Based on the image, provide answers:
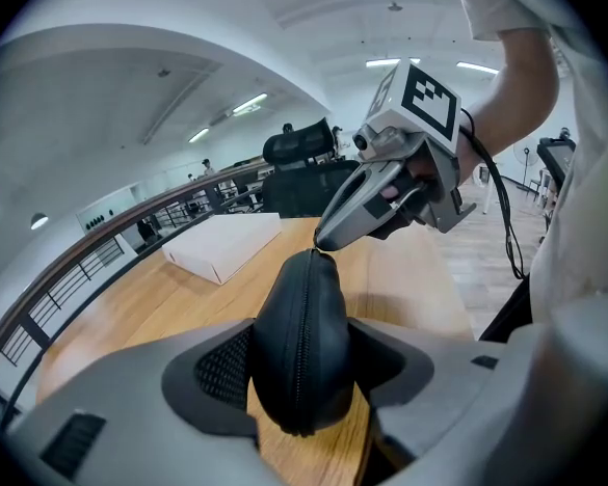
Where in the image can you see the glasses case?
(302, 341)

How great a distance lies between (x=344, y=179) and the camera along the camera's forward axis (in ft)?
2.024

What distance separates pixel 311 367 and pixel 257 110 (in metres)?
5.496

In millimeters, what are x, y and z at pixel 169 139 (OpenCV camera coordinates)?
(-4275, -3336, 3516)

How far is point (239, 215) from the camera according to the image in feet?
1.623

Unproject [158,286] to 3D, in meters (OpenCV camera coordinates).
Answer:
(-0.391, 0.117, 0.322)

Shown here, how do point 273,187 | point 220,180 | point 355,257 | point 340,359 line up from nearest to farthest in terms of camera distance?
point 340,359, point 355,257, point 273,187, point 220,180

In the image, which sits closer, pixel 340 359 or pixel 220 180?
pixel 340 359

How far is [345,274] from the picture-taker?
0.879 ft

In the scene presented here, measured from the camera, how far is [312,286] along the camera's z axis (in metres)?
0.113

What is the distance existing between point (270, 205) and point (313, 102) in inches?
134.77

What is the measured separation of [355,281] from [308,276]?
0.158 meters

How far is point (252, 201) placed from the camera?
2600 mm

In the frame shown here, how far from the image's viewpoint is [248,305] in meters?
0.238

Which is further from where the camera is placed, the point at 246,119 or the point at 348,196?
the point at 246,119

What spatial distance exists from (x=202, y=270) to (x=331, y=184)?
57.9cm

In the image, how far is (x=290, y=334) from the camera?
80 mm

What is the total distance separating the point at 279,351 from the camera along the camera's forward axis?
0.242ft
